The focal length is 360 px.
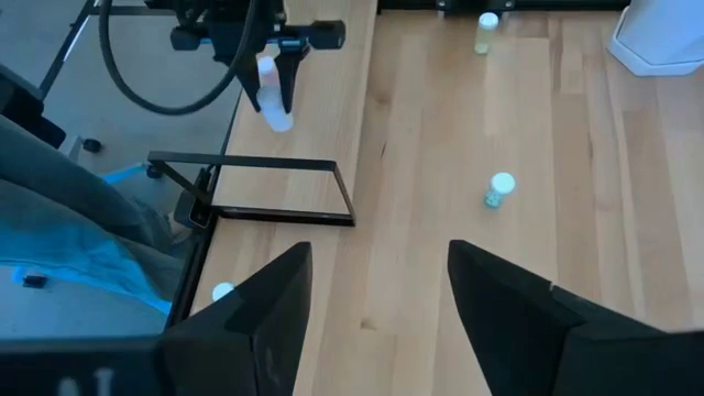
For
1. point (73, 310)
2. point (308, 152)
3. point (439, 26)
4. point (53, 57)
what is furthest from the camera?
point (53, 57)

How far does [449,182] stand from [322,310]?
0.250 metres

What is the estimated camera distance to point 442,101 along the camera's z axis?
557 mm

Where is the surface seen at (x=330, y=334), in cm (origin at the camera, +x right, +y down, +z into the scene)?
(-2.6, 17.9, 45.2)

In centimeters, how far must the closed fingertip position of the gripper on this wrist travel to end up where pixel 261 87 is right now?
36.1

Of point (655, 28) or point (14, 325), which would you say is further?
point (14, 325)

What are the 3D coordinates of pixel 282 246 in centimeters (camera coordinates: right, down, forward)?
(-9.8, 7.4, 50.5)

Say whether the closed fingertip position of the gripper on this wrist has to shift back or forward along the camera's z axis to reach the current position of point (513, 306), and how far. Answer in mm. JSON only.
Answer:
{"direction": "back", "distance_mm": 36}

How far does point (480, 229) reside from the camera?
1.558 ft

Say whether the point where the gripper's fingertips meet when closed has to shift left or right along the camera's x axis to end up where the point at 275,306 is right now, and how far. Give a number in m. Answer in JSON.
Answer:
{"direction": "left", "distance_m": 0.025}

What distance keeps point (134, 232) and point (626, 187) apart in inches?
52.36

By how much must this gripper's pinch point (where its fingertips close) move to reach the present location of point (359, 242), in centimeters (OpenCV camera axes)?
(0.1, 4.7, 38.3)

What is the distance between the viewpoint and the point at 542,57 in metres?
0.560

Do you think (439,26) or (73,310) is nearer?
(439,26)

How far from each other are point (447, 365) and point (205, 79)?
1.808 m

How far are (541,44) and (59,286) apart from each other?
1.930m

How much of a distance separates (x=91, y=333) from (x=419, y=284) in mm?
1524

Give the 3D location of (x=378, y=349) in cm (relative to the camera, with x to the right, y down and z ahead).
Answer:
(3.5, 19.2, 43.8)

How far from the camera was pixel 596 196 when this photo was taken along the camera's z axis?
0.468 m

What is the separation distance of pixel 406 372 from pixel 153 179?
5.102 feet

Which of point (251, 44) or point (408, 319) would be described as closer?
point (251, 44)

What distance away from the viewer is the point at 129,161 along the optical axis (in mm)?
1672

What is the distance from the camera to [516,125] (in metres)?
0.523

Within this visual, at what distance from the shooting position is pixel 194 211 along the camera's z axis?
0.489m

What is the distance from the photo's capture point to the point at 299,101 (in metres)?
0.539

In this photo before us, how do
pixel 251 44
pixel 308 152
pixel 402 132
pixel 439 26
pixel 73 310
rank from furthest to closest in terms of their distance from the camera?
1. pixel 73 310
2. pixel 439 26
3. pixel 402 132
4. pixel 308 152
5. pixel 251 44

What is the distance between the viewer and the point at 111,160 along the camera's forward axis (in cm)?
169.0
